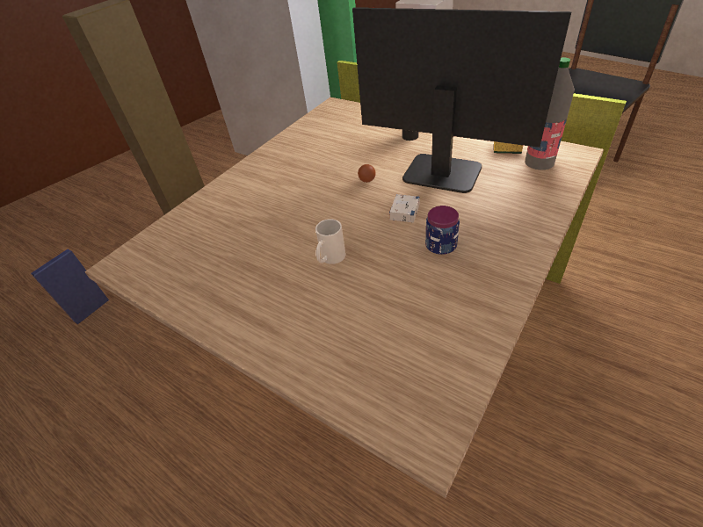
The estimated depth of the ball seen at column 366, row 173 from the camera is 1.32 m.
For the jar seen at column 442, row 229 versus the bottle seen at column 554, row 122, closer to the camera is the jar.
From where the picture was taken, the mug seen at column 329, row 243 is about 1.06 m away.
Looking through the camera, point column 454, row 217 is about 1.04 m away.
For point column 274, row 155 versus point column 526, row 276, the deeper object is point column 274, row 155.
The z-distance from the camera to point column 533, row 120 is 1.12 m.
